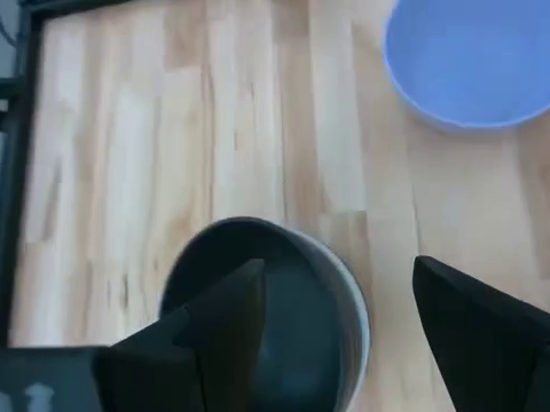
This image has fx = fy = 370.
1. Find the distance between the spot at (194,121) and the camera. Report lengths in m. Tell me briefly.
Looks like 0.416 m.
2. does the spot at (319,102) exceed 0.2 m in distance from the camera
Yep
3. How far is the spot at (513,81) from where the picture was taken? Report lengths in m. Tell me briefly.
0.315 m.
